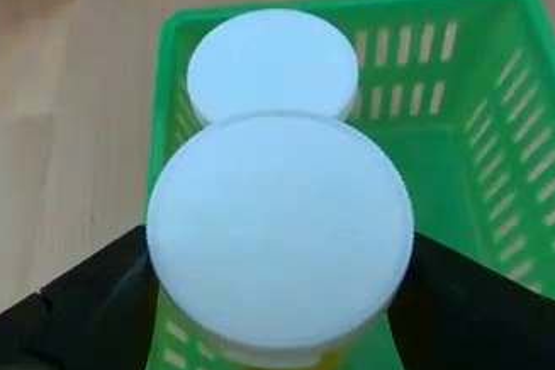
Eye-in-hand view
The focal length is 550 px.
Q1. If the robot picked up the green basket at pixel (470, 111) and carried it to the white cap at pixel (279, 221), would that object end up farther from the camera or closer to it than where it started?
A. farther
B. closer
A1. B

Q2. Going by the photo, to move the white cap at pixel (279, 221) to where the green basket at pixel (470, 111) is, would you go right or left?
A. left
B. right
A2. B

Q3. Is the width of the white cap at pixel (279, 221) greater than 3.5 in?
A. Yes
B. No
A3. B

